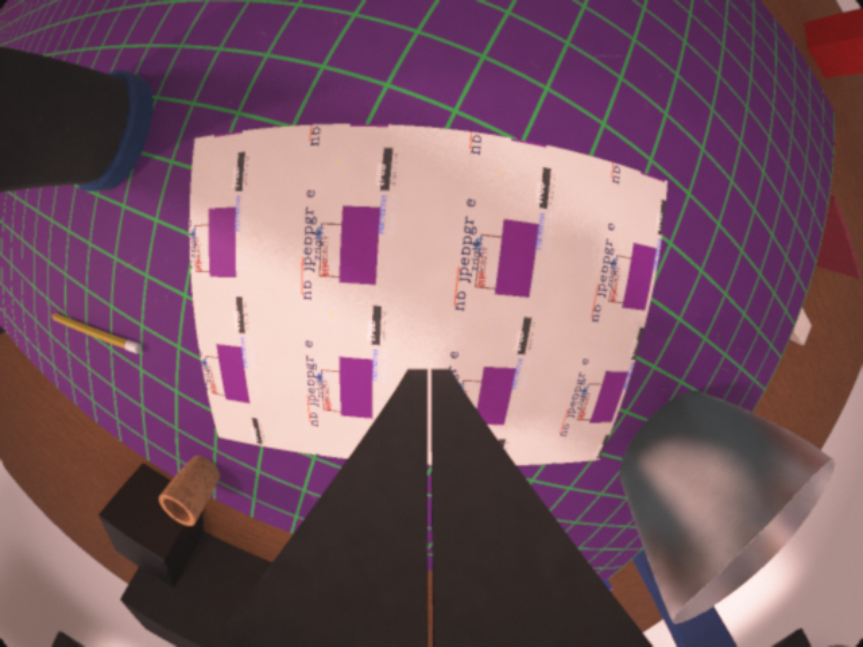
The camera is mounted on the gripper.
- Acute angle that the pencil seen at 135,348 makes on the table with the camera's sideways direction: 12°
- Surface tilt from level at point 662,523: 82°
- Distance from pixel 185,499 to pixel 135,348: 116 mm
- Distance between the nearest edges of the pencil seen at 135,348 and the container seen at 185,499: 96 mm
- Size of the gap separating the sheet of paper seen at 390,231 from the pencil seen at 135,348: 62 mm
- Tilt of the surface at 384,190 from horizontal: 0°
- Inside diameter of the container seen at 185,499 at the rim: 25 mm
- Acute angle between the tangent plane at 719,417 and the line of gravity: 10°
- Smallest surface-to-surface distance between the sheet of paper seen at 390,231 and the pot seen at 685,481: 24 mm
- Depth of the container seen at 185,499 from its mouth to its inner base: 47 mm
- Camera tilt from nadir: 18°
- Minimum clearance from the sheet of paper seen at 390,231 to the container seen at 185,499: 34 mm
